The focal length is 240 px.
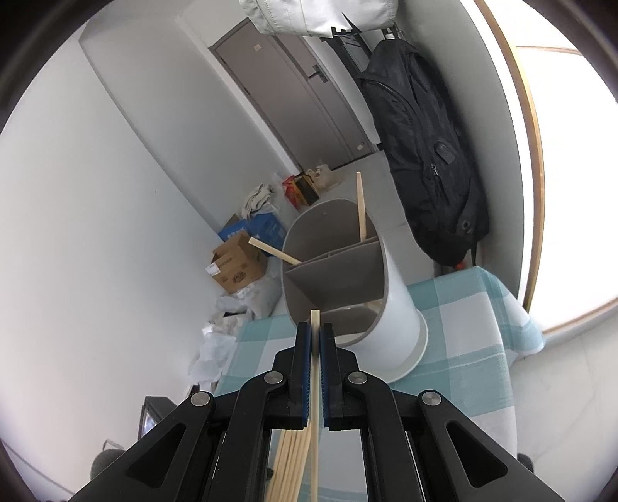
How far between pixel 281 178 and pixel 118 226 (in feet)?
5.593

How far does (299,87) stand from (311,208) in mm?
2350

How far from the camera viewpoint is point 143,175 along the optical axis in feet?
3.242

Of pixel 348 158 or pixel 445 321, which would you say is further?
pixel 348 158

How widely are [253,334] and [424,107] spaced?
48.6 centimetres

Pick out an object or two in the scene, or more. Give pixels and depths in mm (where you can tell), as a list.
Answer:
- holder (397, 309): 187 mm
- black backpack (421, 146): 297 mm
- single chopstick (315, 320)
- grey door (305, 96): 1902 mm

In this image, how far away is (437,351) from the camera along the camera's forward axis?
228 mm

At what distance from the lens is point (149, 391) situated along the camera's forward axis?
77.7 cm

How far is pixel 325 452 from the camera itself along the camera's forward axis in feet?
0.680

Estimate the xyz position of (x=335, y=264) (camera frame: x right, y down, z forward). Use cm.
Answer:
(1.8, -0.3, 22.0)

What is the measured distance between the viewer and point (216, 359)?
91.5 cm

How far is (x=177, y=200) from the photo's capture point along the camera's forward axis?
1172 millimetres

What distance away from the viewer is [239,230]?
4.449 feet

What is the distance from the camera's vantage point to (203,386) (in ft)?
2.752

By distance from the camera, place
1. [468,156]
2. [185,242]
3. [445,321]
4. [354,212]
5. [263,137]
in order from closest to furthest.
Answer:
1. [354,212]
2. [445,321]
3. [468,156]
4. [185,242]
5. [263,137]

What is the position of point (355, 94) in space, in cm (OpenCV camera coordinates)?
(38.2, -163.8, 179.9)

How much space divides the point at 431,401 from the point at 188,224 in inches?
55.99

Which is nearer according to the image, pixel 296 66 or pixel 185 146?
pixel 185 146
